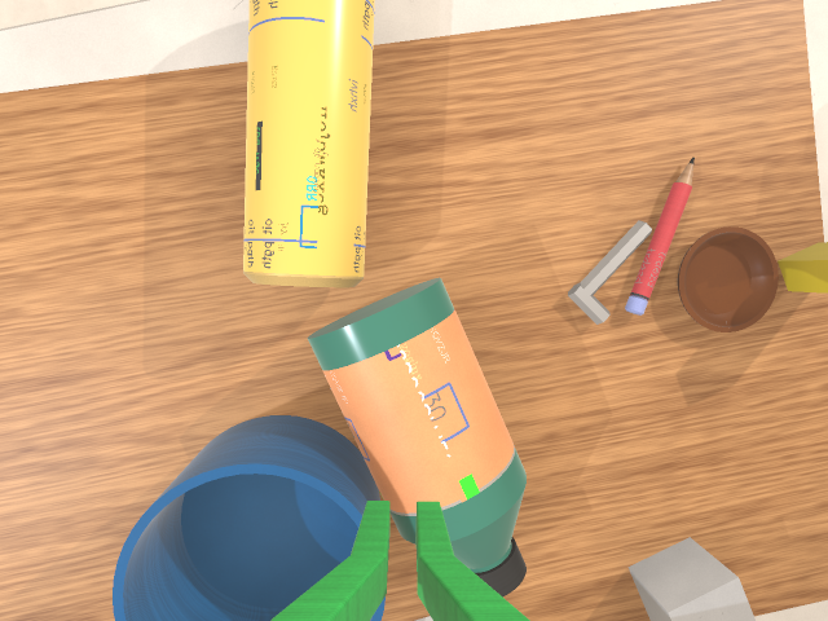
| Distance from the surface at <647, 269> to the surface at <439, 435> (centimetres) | 14.5 |
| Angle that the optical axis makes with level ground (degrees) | 83 |
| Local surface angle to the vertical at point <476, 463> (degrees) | 68 |
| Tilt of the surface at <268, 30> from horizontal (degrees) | 34 |
